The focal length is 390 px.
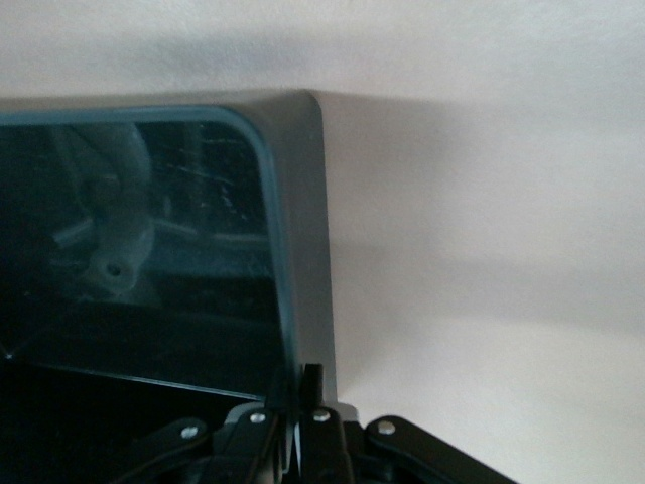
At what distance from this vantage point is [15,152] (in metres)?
0.23

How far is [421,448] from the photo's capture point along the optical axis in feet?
0.33

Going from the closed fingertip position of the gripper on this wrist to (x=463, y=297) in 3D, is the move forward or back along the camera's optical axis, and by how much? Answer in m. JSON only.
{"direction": "forward", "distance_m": 0.053}

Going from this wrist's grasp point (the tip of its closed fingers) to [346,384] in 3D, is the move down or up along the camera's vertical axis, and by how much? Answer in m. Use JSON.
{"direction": "down", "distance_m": 0.037}

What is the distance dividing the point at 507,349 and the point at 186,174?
0.684ft

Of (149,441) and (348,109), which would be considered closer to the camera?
(149,441)

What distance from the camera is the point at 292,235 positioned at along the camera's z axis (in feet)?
0.41

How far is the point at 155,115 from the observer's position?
11.7cm

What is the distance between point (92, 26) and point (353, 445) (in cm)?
22.0

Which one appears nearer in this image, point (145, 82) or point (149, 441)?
point (149, 441)

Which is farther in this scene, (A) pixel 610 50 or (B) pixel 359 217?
(B) pixel 359 217

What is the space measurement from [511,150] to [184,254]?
189mm

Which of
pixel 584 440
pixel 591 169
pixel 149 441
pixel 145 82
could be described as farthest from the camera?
pixel 584 440

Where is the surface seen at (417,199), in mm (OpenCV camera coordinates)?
(46, -22, 196)

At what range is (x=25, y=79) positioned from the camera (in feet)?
0.70

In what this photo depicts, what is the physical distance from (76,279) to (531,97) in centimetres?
29.3

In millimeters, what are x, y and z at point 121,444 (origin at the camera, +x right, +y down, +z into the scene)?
(-131, 130, 249)

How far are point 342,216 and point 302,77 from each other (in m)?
0.07

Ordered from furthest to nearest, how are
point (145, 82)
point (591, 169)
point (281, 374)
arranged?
point (145, 82), point (591, 169), point (281, 374)

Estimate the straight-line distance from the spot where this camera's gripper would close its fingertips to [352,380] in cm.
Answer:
11.1

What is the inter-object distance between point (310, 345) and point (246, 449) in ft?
0.20

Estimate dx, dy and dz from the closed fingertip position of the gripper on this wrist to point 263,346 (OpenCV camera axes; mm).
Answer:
(-30, 8, 92)

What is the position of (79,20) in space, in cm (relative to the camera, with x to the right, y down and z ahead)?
(-12.1, -11.0, 19.0)

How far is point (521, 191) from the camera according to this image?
18.3 centimetres

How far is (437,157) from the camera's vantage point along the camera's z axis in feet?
0.60

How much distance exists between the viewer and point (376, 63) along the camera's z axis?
0.558ft

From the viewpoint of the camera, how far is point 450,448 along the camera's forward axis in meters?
0.10
